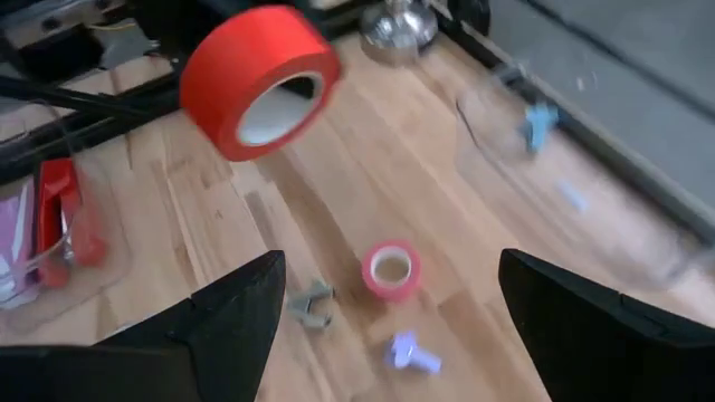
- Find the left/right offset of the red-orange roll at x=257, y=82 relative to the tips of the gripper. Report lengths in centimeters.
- 4.7 centimeters to the left to line up with the red-orange roll at x=257, y=82.
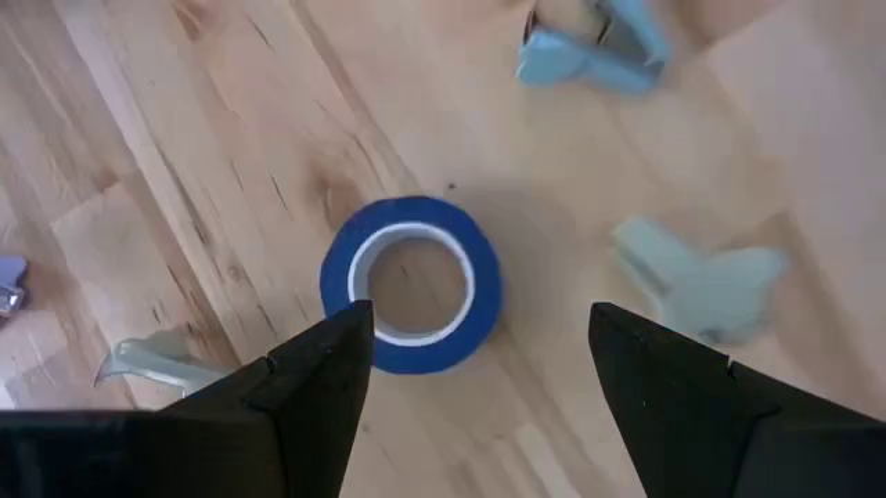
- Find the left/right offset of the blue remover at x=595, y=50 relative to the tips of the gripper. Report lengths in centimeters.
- 4.4 centimeters to the right to line up with the blue remover at x=595, y=50.
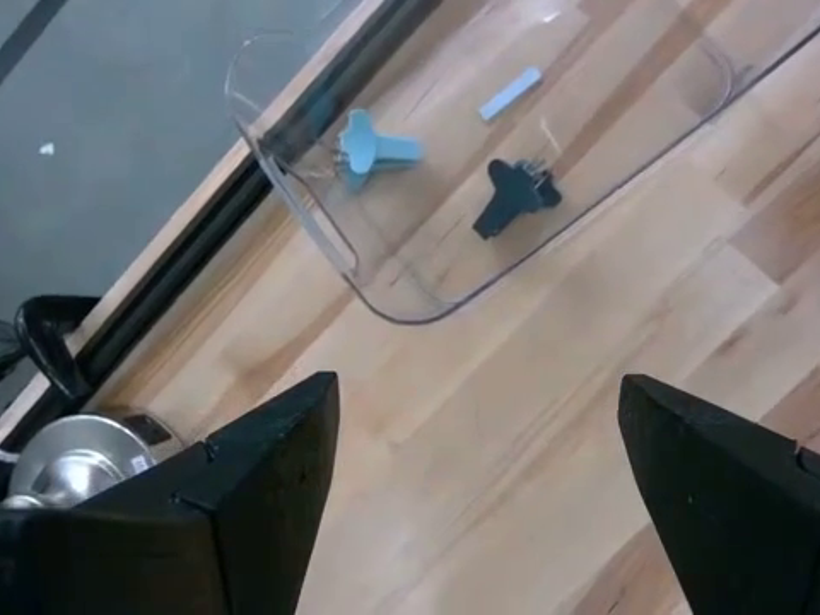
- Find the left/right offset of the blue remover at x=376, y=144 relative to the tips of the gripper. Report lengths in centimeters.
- 4.3 centimeters to the left to line up with the blue remover at x=376, y=144.
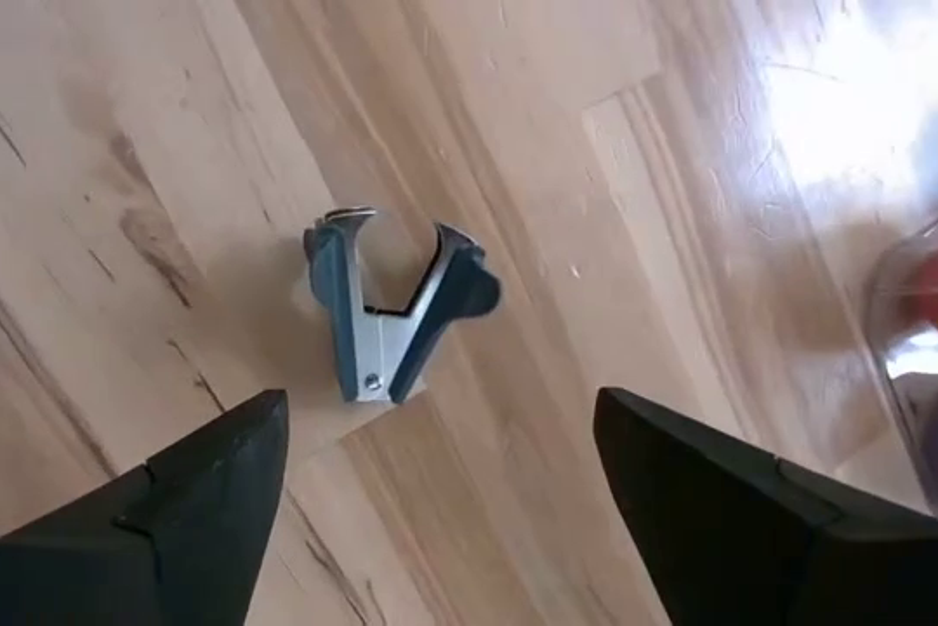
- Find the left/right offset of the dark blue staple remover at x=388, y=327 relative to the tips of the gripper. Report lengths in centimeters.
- 1.3 centimeters to the left to line up with the dark blue staple remover at x=388, y=327.
